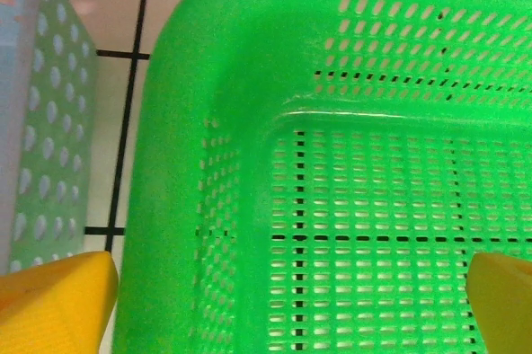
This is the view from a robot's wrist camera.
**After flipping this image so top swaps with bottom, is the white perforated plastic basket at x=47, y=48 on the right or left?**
Left.

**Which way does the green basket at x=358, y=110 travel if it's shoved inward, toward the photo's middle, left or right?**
Left.

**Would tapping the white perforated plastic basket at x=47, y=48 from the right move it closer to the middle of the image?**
No.

